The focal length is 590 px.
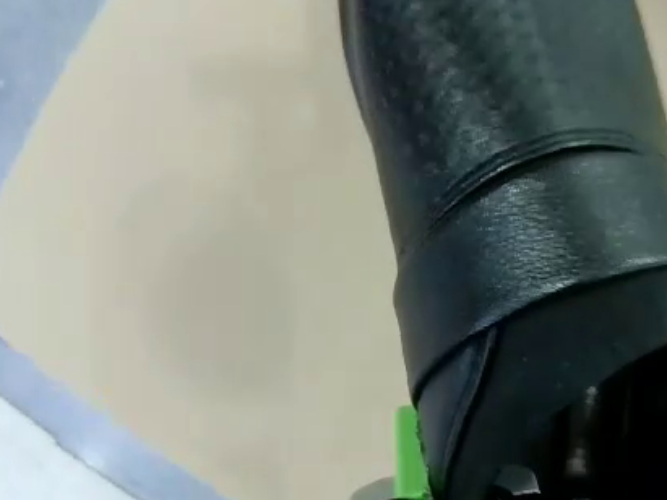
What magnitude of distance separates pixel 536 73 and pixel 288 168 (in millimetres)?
238

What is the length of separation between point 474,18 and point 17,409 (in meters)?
1.648

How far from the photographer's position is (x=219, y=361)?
358 millimetres

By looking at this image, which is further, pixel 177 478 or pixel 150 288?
pixel 177 478

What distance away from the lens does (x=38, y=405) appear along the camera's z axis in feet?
4.600

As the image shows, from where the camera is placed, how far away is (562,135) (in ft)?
0.315

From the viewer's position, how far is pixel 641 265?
84 millimetres

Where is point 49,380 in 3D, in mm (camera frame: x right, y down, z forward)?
(-739, 327, 1382)

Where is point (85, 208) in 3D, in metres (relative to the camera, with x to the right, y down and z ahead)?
(-0.150, -0.027, 0.337)

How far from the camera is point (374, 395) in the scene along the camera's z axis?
362 mm

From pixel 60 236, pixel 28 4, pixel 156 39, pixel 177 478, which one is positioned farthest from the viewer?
pixel 177 478

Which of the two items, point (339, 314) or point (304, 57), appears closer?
point (304, 57)

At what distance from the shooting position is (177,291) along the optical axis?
34.8cm

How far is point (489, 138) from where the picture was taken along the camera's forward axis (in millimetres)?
100

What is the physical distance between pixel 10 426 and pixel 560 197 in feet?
5.542

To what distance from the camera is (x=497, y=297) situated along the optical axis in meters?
0.090

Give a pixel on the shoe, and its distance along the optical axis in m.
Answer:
(541,218), 0.091 m

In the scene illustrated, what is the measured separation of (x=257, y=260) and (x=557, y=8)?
0.260m
